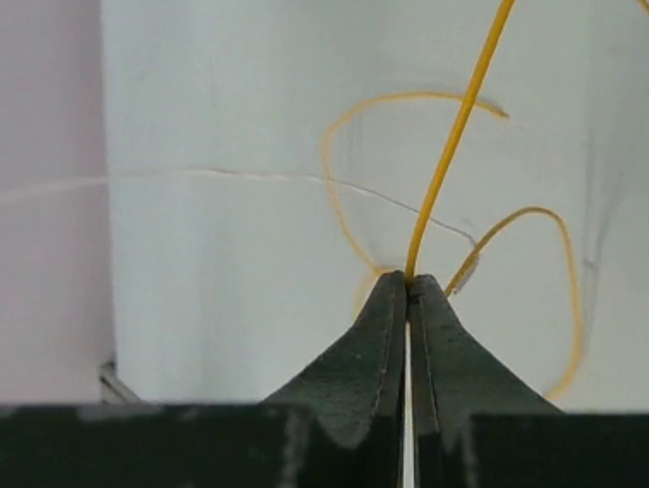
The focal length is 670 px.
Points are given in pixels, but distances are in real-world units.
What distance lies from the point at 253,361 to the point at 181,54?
0.843ft

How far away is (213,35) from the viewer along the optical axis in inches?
20.01

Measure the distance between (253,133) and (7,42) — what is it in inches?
14.16

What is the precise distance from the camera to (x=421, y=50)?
0.33 metres

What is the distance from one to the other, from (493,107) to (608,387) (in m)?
0.13

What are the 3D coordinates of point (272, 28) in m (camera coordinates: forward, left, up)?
(0.441, 0.035, 0.144)

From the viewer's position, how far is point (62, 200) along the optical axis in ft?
2.47

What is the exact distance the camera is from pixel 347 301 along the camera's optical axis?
1.338ft

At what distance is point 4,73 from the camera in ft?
2.28

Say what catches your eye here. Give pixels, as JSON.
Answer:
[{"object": "very thin white strand", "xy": [201, 174]}, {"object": "cable", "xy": [483, 69]}]

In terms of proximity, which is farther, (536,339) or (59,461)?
(536,339)

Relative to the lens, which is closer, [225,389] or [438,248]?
[438,248]

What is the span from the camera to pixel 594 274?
0.26 metres

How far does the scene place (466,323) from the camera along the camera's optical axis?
1.073ft

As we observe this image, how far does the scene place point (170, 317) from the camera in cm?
63.7

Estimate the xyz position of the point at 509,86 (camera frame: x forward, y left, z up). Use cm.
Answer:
(28.7, -8.1, 7.1)

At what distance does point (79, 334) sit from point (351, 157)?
1.713 ft

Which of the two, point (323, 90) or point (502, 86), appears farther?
point (323, 90)
